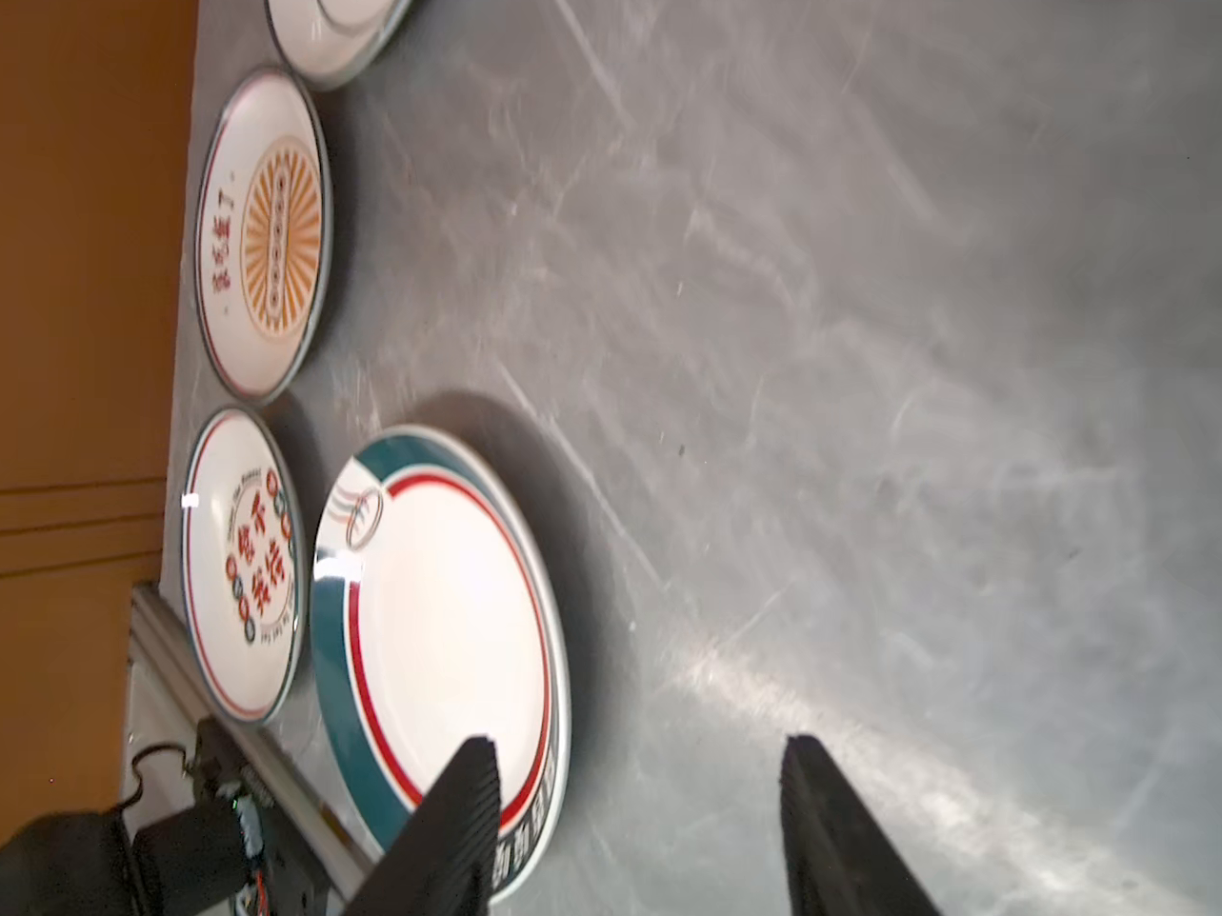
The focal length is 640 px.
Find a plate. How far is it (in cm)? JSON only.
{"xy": [242, 546], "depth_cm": 46.6}
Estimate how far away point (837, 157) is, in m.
0.199
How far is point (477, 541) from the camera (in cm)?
30.7
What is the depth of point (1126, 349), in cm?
15.5
